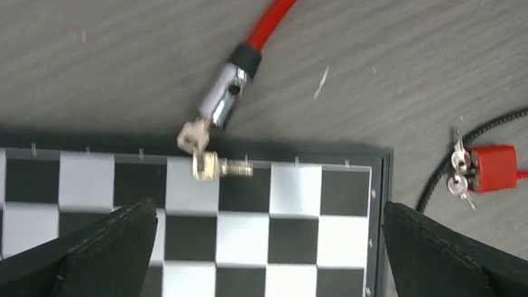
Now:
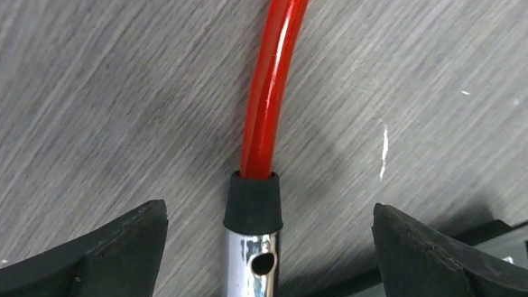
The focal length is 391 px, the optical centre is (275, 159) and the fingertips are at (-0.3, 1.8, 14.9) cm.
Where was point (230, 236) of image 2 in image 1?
[226, 65]
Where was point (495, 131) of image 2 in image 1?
[384, 101]
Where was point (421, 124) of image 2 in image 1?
[346, 76]
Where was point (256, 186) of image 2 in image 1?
[251, 49]
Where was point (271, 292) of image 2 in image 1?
[228, 113]
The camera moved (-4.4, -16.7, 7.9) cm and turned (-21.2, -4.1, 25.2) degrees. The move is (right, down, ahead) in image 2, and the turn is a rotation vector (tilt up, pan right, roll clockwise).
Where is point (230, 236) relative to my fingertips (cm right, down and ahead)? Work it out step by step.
Match in image 1: (226, 65)
Lens distortion: small
With the camera's turn undone = (226, 65) rotated by (21.2, 4.1, -25.2) degrees = (173, -73)
Shift in y = -73 - 236 = -309 px
Pixels from centre = -73 - 159 = -232 px
Depth = (focal length * move down - pixels from centre * move ahead) / shift = (391 * (-16.7) - (-232) * 7.9) / (-309) = (-6529.7 - (-1832.8)) / (-309) = -4696.9 / (-309) = 15.2 cm
Right of the camera = (x - centre x) * depth / focal length = (230 - 275) * 15.2 / 391 = -1.7 cm
Down from the camera = (y - centre y) * depth / focal length = (236 - 159) * 15.2 / 391 = 3.0 cm
From the fingertips = (right, down, depth) - fingertips = (-1.7, 3.0, 15.2) - (-0.3, 1.8, 14.9) = (-1.4, 1.2, 0.3) cm
Would the fingertips close on that exact spot? yes
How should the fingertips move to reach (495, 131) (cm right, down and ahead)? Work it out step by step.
Match in image 1: (384, 101)
Lens distortion: small
With the camera's turn undone = (384, 101) rotated by (21.2, 4.1, -25.2) degrees = (357, -121)
Shift in y = -121 - 131 = -252 px
Pixels from centre = -121 - 159 = -280 px
Depth = (focal length * move down - pixels from centre * move ahead) / shift = (391 * (-16.7) - (-280) * 7.9) / (-252) = (-6529.7 - (-2212)) / (-252) = -4317.7 / (-252) = 17.1 cm
Right of the camera = (x - centre x) * depth / focal length = (495 - 275) * 17.1 / 391 = 9.6 cm
Down from the camera = (y - centre y) * depth / focal length = (131 - 159) * 17.1 / 391 = -1.2 cm
From the fingertips = (right, down, depth) - fingertips = (9.6, -1.2, 17.1) - (-0.3, 1.8, 14.9) = (9.9, -3.0, 2.2) cm
Would the fingertips close on that exact spot? no
